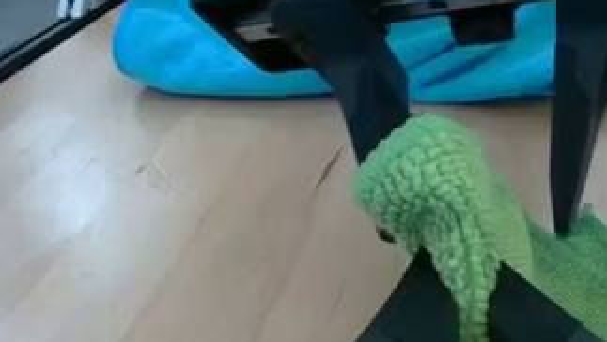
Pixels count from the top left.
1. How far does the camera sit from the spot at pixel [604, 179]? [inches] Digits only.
9.5
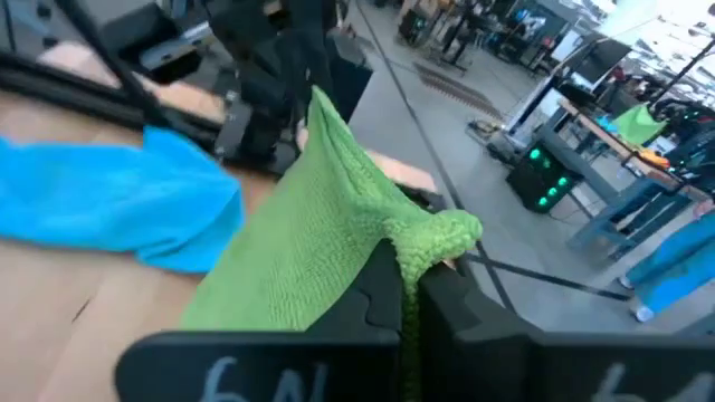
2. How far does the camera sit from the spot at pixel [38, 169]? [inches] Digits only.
14.6
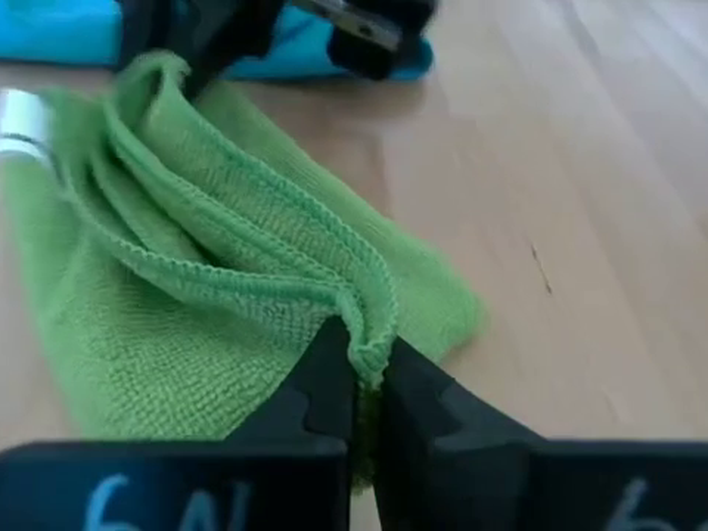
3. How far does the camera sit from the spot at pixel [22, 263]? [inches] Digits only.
6.1
